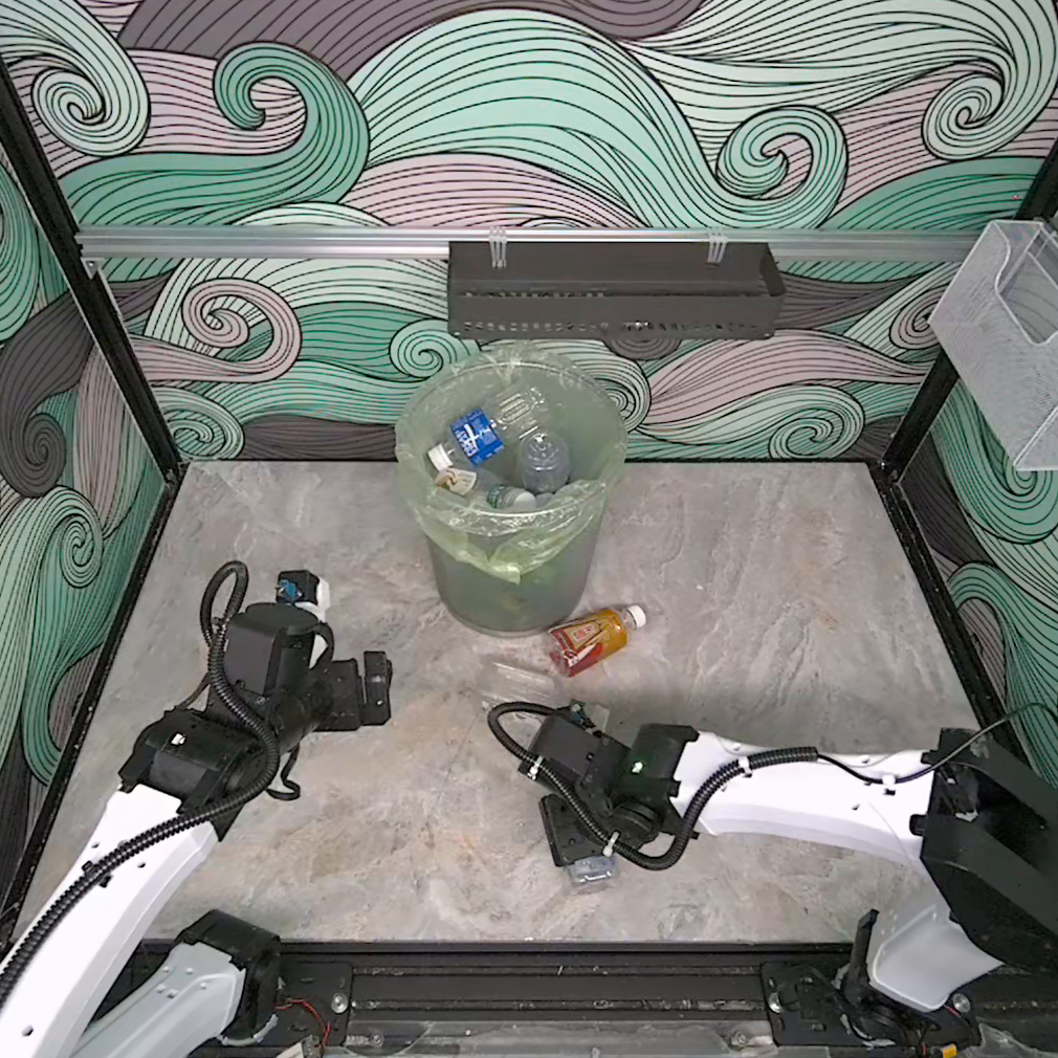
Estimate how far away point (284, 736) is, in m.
0.595
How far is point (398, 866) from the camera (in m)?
0.840
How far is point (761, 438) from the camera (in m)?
1.248
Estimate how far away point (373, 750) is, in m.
0.928
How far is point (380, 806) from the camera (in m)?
0.883
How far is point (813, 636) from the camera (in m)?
1.027
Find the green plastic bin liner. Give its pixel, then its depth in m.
(586, 404), 0.944 m
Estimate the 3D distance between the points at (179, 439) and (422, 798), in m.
0.722
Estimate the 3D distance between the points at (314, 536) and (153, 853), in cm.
69.8
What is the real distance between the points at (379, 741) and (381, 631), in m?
0.159
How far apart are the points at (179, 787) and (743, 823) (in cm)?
39.4
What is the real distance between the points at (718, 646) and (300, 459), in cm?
72.5
